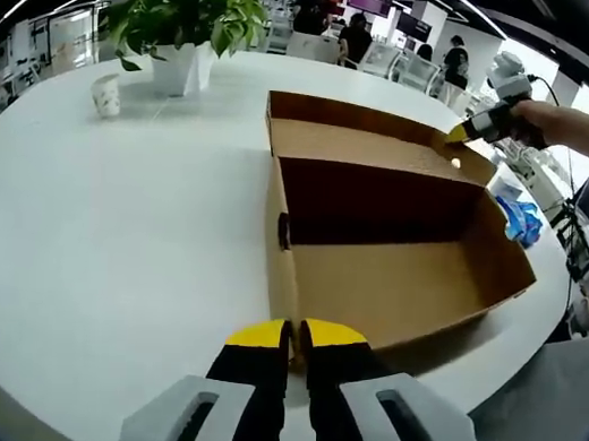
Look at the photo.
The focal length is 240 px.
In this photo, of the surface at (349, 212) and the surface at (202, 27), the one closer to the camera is the surface at (349, 212).
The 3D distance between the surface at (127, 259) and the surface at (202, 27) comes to 42 centimeters.
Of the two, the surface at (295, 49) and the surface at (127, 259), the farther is the surface at (295, 49).
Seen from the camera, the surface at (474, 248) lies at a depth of 27 centimeters.
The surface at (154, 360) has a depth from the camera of 15 centimeters.
